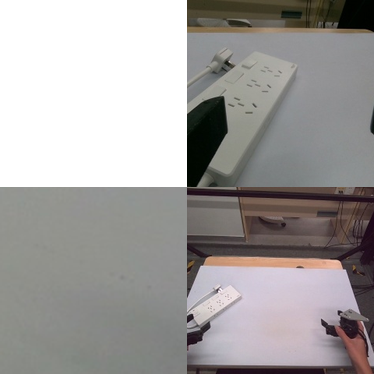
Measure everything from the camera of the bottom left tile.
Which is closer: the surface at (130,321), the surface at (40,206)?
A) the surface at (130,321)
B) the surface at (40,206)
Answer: A)
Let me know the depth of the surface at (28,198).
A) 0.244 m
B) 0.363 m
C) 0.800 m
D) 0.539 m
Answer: A)
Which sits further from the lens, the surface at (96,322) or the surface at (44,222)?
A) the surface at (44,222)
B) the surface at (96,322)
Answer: A)
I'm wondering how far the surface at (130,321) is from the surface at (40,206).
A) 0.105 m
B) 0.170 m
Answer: A)
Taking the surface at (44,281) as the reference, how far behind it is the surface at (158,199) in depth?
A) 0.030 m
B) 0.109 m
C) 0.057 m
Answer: C)
